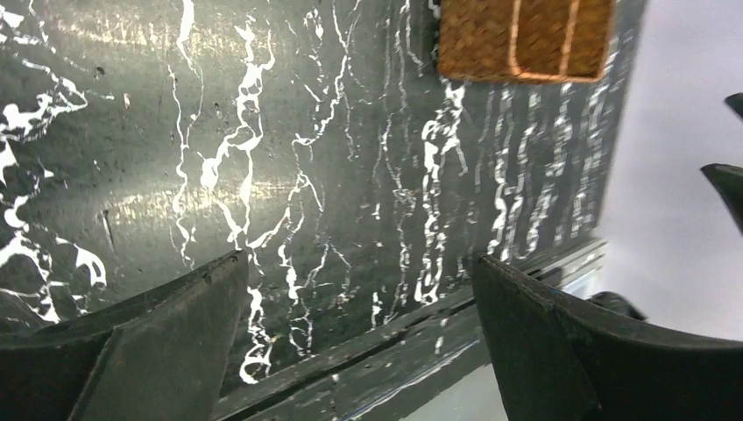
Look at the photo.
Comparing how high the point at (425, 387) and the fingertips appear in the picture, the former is lower.
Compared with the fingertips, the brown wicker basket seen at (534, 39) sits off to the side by 17.1 centimetres to the right.
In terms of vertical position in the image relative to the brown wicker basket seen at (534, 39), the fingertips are further down.
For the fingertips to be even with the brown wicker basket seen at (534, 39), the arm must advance 29.0 centimetres.
